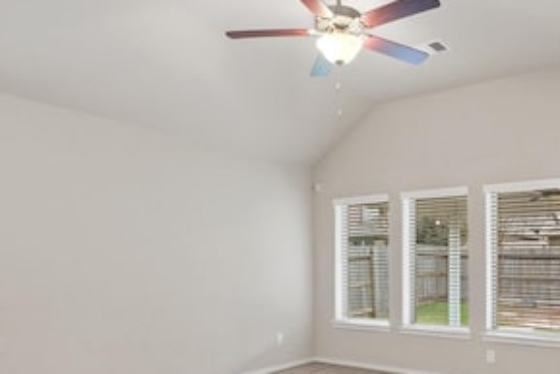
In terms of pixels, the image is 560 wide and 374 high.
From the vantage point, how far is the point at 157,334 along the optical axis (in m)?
5.15

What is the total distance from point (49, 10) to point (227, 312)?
3.17 m

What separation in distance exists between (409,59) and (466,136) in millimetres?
2231

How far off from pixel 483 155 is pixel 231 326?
3257 millimetres

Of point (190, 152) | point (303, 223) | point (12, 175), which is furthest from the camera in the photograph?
point (303, 223)

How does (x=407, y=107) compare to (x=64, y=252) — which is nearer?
(x=64, y=252)

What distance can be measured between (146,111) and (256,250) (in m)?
1.92

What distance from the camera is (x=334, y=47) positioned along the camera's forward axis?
3120mm

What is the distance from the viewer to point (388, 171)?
6028 millimetres

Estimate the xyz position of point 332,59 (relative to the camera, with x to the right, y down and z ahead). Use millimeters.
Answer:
(337, -721, 3179)

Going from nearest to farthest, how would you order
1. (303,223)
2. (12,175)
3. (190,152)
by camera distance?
(12,175), (190,152), (303,223)

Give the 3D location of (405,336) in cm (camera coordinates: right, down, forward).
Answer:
(144, 171, 561)

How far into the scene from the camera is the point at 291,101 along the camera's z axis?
5627 millimetres

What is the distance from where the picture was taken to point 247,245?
6.05 m

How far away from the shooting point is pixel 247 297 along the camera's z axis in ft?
19.5

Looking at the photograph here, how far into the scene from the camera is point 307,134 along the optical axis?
6.26 metres

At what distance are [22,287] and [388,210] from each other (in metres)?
3.63

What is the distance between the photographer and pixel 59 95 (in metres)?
4.70

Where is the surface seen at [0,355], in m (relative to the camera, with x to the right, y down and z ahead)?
(-2.03, 1.30, 4.24)

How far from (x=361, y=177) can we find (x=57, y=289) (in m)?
3.40

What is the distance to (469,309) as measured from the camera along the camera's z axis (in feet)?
16.7

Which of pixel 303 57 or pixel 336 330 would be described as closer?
pixel 303 57

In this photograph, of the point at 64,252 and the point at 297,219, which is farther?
the point at 297,219
